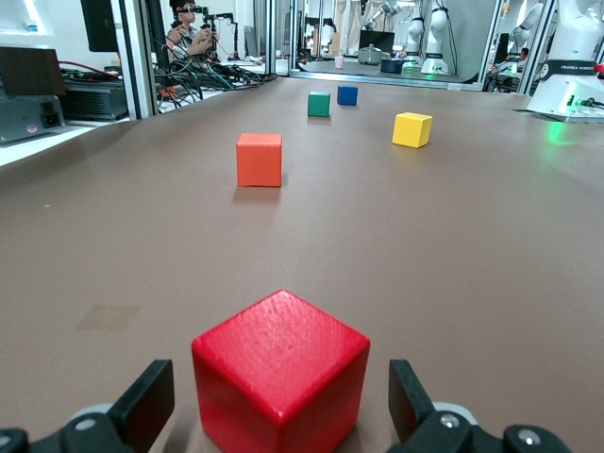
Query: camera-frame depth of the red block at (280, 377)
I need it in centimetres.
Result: Close to 11.6cm.
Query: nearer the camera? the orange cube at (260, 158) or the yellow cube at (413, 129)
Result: The orange cube is closer.
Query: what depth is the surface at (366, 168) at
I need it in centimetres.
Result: Roughly 50.2cm.
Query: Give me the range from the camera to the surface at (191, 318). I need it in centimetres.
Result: Its depth is about 21.4cm.
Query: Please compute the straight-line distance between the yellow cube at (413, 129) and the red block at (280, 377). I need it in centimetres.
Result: Just about 57.3cm.
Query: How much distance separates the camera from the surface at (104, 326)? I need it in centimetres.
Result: The depth is 20.5cm.
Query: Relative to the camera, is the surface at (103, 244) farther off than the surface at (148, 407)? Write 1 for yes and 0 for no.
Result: 1
